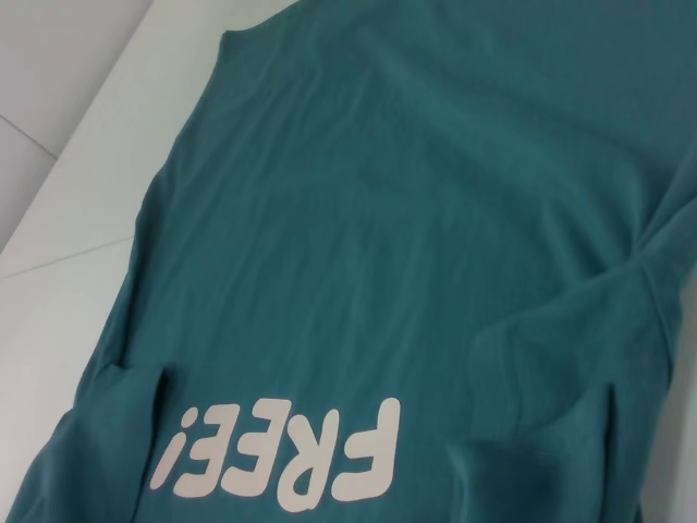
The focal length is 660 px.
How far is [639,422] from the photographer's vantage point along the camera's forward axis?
0.239m

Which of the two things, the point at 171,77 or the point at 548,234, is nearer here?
the point at 548,234

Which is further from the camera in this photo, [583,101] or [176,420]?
[176,420]

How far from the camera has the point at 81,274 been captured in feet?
2.153

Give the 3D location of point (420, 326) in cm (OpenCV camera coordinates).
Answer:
(3.3, 3.1, 33.0)

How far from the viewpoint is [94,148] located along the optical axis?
2.829 feet

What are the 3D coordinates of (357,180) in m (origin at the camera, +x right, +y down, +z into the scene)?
(0.002, -0.057, 0.443)

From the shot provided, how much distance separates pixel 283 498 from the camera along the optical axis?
1.058 ft

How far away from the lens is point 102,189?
2.483 ft

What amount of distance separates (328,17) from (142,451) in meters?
0.421

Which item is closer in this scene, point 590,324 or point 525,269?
point 590,324

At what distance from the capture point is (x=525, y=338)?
0.283 meters

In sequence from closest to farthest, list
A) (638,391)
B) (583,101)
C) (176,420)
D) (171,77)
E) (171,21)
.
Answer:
(638,391) < (583,101) < (176,420) < (171,77) < (171,21)

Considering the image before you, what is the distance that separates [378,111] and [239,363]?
0.204m

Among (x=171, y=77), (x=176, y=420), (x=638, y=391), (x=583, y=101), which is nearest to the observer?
(x=638, y=391)

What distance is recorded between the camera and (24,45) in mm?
939

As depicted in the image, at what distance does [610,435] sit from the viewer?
243 mm

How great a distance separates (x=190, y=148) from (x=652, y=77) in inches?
17.14

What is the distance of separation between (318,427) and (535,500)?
0.418 feet

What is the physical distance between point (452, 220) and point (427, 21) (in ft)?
0.704

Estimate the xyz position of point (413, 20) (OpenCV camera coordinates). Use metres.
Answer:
(0.045, -0.192, 0.520)

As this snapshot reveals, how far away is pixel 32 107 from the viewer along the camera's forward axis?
0.944 metres

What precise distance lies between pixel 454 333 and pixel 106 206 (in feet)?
1.721
